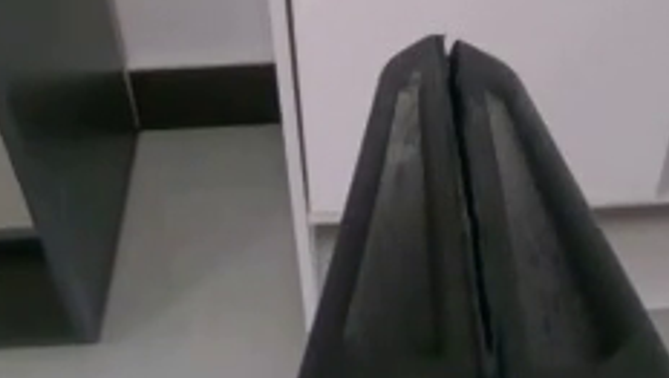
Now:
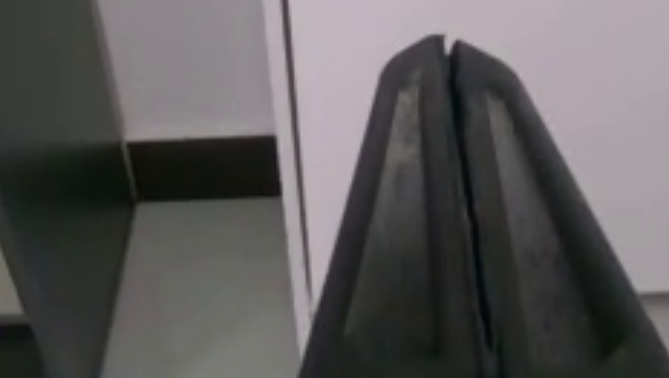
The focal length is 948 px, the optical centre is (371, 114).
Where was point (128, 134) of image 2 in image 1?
[130, 63]
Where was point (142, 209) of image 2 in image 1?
[145, 136]
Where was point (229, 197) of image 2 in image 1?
[229, 125]
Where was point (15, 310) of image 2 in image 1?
[27, 224]
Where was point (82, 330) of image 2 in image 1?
[90, 248]
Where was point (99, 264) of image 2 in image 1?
[105, 187]
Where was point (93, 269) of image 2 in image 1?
[99, 192]
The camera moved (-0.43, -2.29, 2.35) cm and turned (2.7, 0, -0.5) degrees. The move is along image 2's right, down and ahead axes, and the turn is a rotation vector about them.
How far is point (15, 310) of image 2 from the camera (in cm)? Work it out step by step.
In image 1: (27, 224)
Lens distortion: small
Corrected for the turn = (27, 224) rotated by (-2.7, 0, 0.5) degrees = (24, 267)
Disparity in y = 267 − 310 = -43 px
Pixels from centre = 267 − 114 = 153 px
Depth = (focal length × move down − pixels from centre × move ahead) ÷ disparity = (948 × (-2.29) − 153 × 2.35) ÷ (-43) = (-2170.92 − 359.55) ÷ (-43) = -2530.47 ÷ (-43) = 58.8 cm
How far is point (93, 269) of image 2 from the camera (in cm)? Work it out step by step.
In image 1: (99, 192)
Lens distortion: small
Corrected for the turn = (99, 192) rotated by (-2.7, 0, 0.5) degrees = (97, 235)
Disparity in y = 235 − 269 = -34 px
Pixels from centre = 235 − 114 = 121 px
Depth = (focal length × move down − pixels from centre × move ahead) ÷ disparity = (948 × (-2.29) − 121 × 2.35) ÷ (-34) = (-2170.92 − 284.35) ÷ (-34) = -2455.27 ÷ (-34) = 72.2 cm
